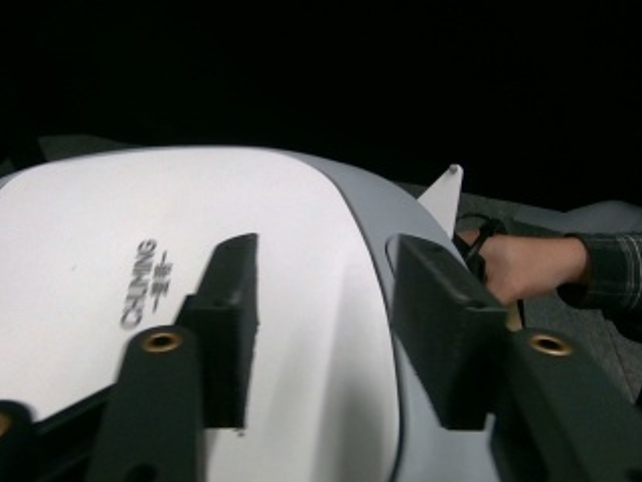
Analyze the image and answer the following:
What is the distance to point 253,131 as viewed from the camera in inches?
59.48

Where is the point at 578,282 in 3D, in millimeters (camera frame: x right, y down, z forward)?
(235, 38, 414)

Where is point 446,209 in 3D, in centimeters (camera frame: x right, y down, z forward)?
(9.4, -2.4, 33.7)

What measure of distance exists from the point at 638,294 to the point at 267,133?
1.26m

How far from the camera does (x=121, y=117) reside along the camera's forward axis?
1620mm

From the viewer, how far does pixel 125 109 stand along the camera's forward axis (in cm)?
158.7

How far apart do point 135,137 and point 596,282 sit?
1665mm

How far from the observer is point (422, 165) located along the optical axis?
148.3 cm

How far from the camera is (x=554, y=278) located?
1.338ft

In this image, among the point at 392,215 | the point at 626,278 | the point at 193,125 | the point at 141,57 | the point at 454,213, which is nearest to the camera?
the point at 392,215

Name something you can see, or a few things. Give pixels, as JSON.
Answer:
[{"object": "lid", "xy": [65, 302]}]

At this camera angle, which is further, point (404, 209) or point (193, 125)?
point (193, 125)

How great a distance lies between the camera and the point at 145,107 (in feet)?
5.11

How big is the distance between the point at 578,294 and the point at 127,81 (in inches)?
60.87

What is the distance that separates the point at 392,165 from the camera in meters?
1.50

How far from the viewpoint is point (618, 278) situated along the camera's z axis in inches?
15.81

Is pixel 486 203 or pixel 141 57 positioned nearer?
pixel 141 57

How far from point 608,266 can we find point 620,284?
1.9 cm
